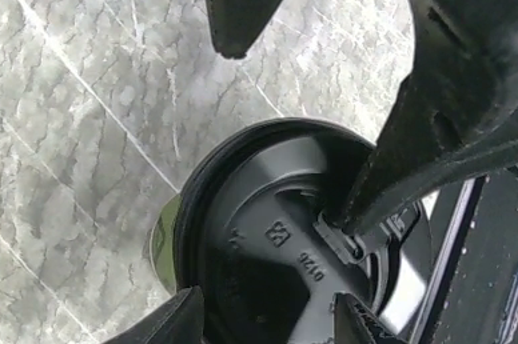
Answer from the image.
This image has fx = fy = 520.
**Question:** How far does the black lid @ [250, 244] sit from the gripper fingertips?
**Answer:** 0.019 m

